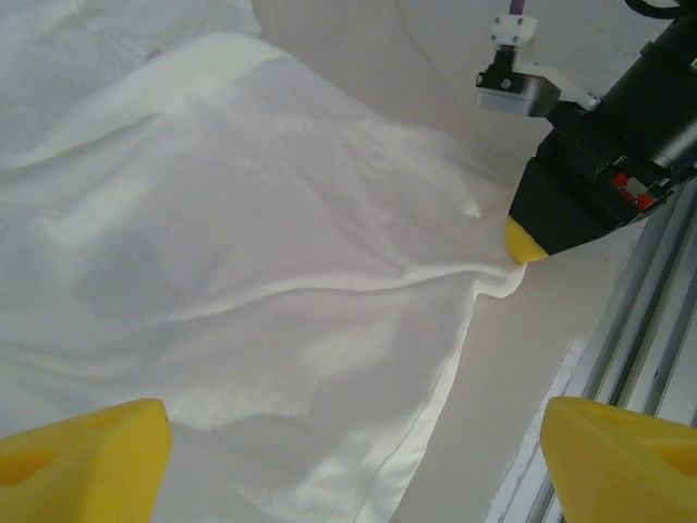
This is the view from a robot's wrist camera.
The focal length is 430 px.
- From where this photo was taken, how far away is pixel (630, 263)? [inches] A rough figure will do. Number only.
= 12
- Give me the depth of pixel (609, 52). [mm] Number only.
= 395
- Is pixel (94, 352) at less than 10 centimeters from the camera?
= no
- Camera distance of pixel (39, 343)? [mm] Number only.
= 280
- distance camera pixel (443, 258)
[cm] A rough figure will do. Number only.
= 31
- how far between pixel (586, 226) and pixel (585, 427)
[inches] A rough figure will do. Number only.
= 7
